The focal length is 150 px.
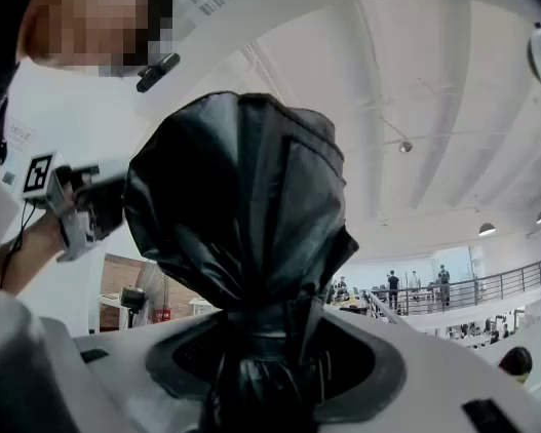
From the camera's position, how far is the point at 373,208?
4101 mm

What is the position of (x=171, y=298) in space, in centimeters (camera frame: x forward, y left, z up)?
(254.9, 196.3, -157.2)

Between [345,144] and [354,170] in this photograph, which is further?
[354,170]

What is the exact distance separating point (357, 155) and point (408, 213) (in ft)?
10.09

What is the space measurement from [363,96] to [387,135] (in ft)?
2.55

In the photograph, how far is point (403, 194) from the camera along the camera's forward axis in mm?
3298

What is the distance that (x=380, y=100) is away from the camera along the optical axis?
148.2 cm

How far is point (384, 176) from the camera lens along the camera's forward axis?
2874mm

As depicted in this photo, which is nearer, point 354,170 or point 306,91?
point 306,91

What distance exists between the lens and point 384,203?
3.81m

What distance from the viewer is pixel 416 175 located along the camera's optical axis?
8.650ft

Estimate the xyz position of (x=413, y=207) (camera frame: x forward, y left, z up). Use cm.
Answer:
(370.5, -434.6, 33.9)

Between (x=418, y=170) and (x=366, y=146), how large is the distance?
1565 mm

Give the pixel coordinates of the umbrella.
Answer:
(236,199)

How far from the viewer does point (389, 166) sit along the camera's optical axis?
2.59 m

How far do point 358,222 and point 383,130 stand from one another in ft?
11.56

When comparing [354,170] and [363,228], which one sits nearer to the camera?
[354,170]

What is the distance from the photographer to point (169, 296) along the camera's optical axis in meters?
2.52
